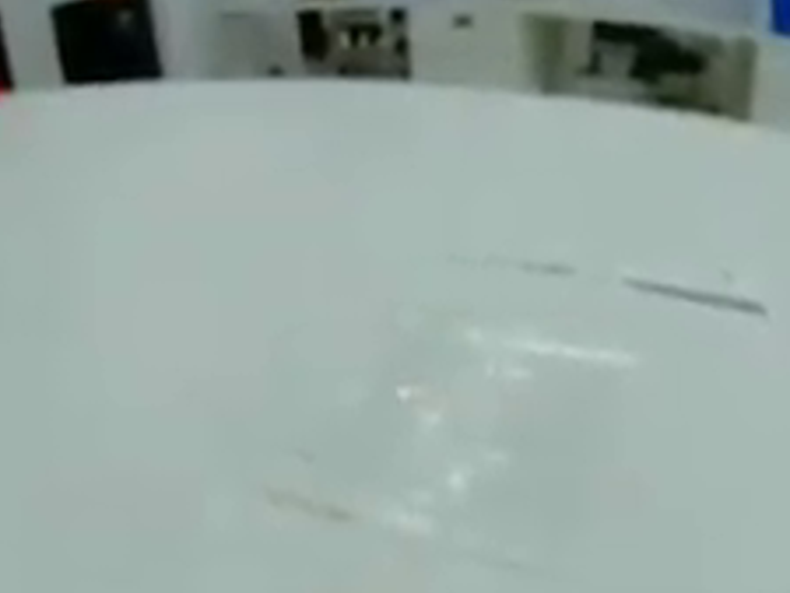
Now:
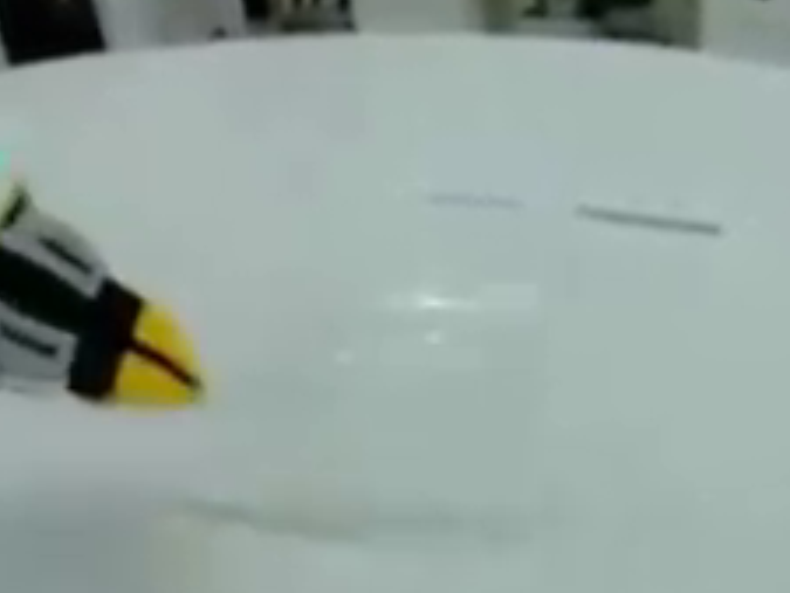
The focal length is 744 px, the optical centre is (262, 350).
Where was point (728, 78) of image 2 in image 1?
[777, 152]
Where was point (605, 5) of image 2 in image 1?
[658, 69]
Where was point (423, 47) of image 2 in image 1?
[476, 101]
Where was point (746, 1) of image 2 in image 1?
out of view
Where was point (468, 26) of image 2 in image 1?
[523, 82]
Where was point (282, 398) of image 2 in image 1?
[316, 436]
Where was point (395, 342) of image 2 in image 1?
[432, 390]
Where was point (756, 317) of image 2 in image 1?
[789, 391]
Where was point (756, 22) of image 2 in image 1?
out of view
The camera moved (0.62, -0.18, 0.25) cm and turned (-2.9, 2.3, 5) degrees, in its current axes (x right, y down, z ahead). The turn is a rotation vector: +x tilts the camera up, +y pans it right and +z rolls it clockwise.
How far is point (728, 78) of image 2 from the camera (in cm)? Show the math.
In image 1: (777, 152)
Lens distortion: too large to triangulate
Depth by eye ≈ 81.8 cm
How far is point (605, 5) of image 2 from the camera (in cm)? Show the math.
In image 1: (658, 69)
Lens distortion: too large to triangulate
Depth by eye ≈ 350.3 cm
